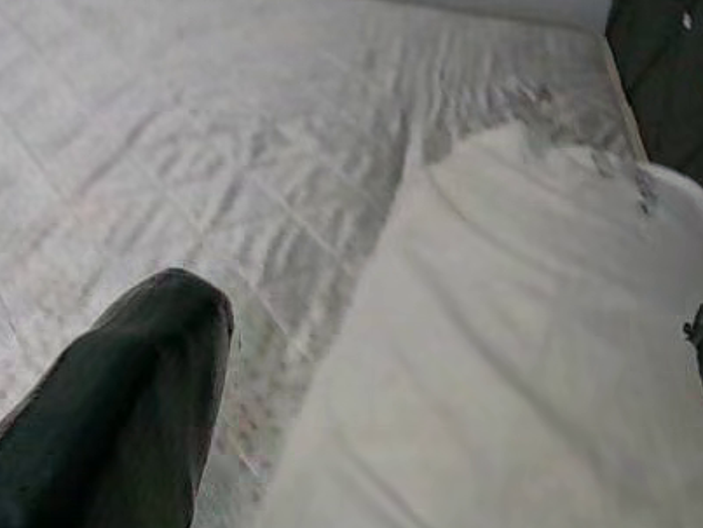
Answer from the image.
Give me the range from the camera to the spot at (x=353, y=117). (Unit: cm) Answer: About 93.8 centimeters
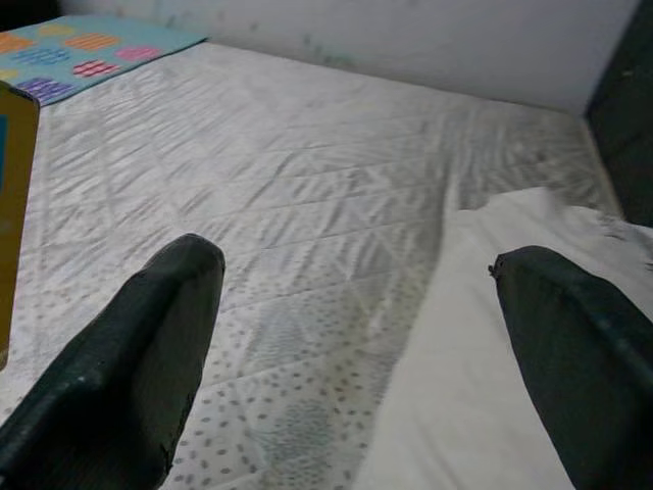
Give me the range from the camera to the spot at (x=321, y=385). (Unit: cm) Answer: About 46.4 centimeters
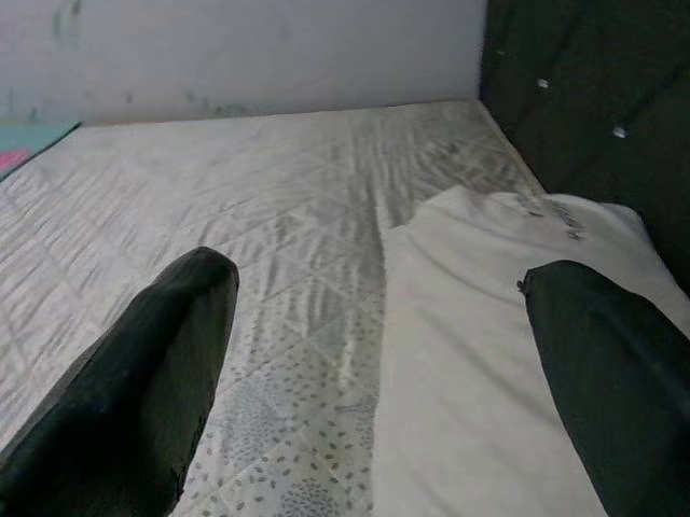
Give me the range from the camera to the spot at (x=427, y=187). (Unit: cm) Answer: About 86.3 centimeters
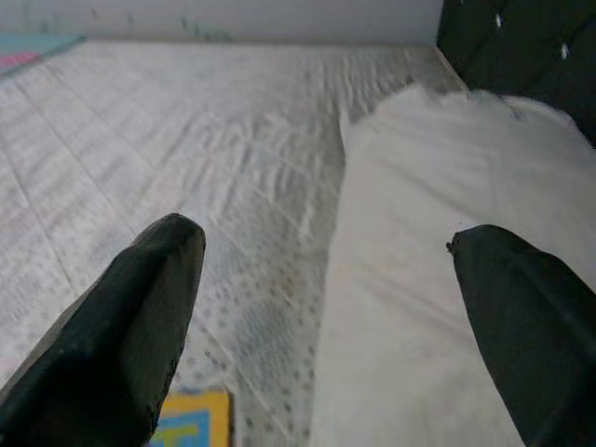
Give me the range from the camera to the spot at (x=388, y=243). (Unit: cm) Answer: About 32.6 centimeters
